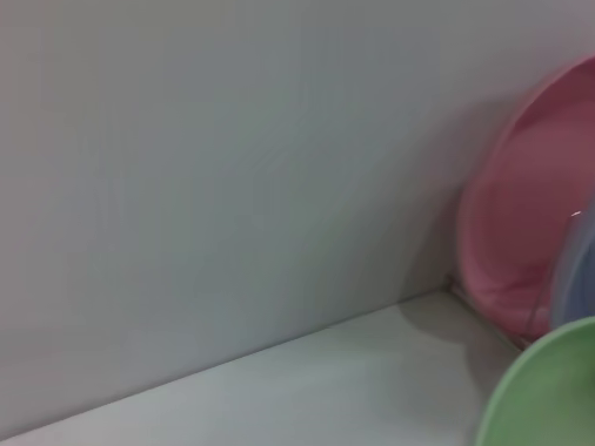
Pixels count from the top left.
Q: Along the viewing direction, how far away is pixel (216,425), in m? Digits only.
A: 0.427
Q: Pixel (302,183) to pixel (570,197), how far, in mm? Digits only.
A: 178
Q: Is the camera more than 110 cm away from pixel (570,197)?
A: no
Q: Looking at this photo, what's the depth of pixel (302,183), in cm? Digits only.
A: 40.9
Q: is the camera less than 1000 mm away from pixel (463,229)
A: yes
